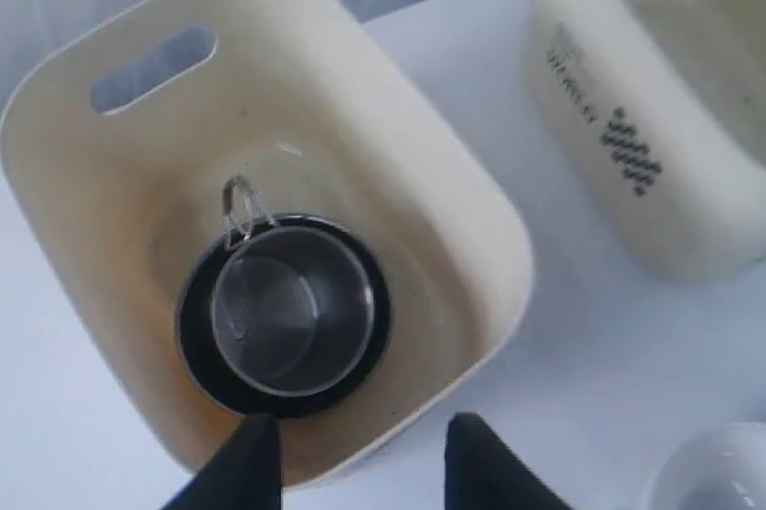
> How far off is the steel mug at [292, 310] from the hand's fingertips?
30.8 cm.
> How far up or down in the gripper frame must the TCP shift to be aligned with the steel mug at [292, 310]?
Down by 9.1 cm.
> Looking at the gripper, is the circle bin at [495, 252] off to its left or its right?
Right.
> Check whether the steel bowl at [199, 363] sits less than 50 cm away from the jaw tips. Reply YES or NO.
YES.
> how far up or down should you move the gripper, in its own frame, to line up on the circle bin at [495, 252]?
Down by 2.4 cm.
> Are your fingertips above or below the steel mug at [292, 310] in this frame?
Below.
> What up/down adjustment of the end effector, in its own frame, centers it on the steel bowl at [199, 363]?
Down by 10.2 cm.
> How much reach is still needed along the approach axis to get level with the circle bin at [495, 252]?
20.3 cm.
